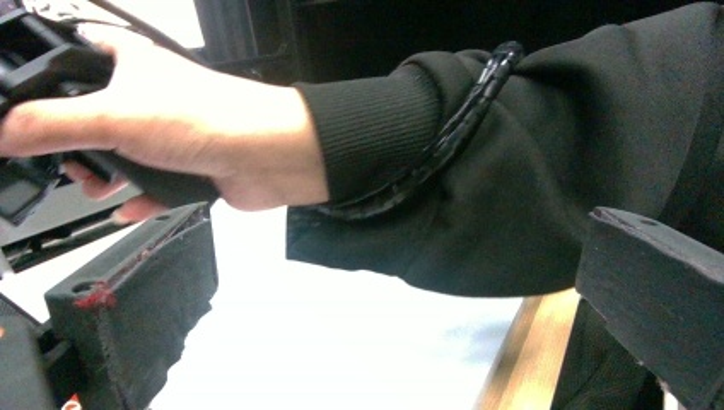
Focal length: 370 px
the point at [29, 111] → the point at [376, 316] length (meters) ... 0.261
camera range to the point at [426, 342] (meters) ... 0.287
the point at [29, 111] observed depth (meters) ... 0.143
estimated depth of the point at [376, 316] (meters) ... 0.318
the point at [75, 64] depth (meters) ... 0.158
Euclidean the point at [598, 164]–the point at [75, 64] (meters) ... 0.239
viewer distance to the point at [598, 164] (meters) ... 0.175
